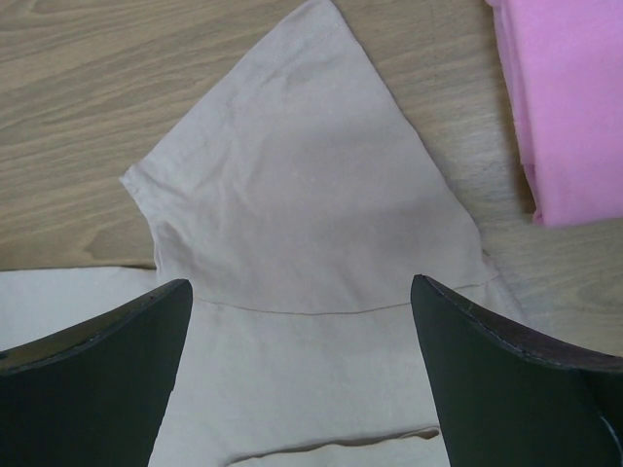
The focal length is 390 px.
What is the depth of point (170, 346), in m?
0.127
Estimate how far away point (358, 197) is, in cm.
22.9
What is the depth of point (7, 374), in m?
0.061
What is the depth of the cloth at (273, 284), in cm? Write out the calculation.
Physical span ≈ 24.4 cm
Opposite edges: (174, 128), (371, 437)
Span in the image = √((371 - 174)² + (437 - 128)²) = 366 px
Distance = focal length × physical span / span in the image = 390 × 24.4 / 366 = 26.0 cm
